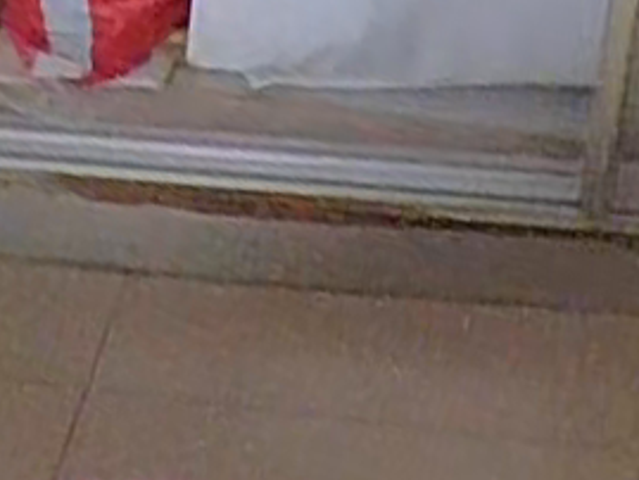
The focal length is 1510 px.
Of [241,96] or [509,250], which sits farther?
[241,96]

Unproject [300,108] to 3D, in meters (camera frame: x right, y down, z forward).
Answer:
(-0.019, -0.133, 1.517)

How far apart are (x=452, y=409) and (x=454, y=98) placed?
0.992 feet

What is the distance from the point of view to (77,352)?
1522 mm

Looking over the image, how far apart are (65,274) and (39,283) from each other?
0.107 feet

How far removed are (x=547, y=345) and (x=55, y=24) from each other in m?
0.605

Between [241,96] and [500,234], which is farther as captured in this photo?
[241,96]

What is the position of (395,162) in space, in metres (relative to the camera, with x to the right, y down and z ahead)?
(0.073, -0.074, 1.454)

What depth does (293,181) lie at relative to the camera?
144.9 centimetres

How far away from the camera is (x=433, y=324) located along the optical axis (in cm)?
143.0

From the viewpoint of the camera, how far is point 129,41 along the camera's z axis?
1.571m

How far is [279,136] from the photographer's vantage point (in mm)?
1498

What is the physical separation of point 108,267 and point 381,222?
0.276 m

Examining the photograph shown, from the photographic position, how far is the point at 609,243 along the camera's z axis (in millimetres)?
1388

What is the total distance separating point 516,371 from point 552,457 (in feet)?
0.277

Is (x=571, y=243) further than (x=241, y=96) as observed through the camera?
No

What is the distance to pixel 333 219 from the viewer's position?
1429mm

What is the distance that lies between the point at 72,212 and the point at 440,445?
1.382ft

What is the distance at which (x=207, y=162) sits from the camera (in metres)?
1.479

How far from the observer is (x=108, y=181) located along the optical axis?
146.6cm

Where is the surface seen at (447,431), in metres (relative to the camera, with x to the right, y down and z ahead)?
(0.120, 0.180, 1.434)
